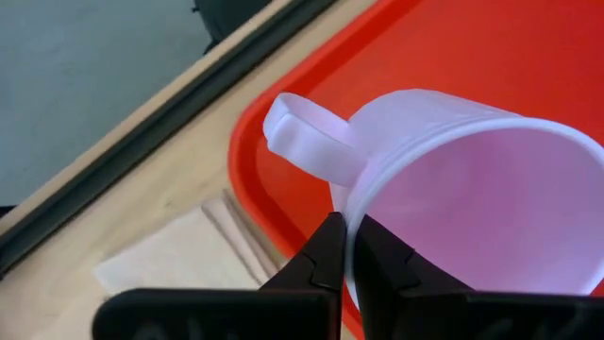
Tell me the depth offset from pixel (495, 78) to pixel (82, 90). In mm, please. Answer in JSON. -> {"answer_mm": 719}
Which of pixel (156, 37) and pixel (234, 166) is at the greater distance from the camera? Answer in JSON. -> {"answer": "pixel (156, 37)"}
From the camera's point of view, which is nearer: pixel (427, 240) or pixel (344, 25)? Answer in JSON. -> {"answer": "pixel (427, 240)"}
